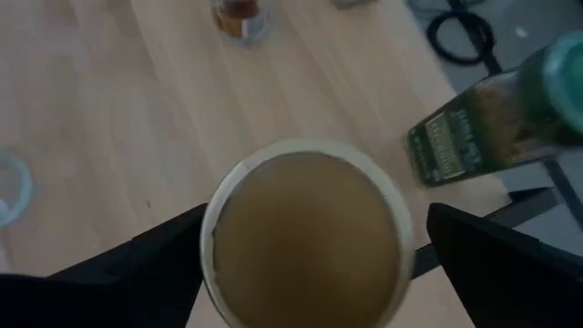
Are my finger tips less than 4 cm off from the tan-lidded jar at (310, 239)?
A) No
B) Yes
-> B) Yes
